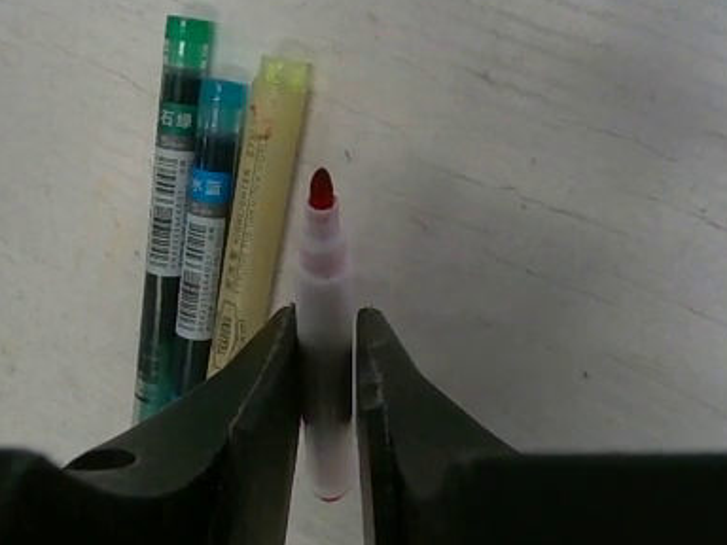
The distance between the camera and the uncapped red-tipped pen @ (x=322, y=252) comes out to 10.9 cm.
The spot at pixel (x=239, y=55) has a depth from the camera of 16.2 cm.
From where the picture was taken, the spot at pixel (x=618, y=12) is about 13.4 cm away.
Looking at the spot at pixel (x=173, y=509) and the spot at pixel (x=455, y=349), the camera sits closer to the spot at pixel (x=173, y=509).
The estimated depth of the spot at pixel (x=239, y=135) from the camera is 16.2 cm.
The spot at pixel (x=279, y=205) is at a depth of 16.1 cm.
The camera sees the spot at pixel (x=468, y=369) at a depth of 16.2 cm.
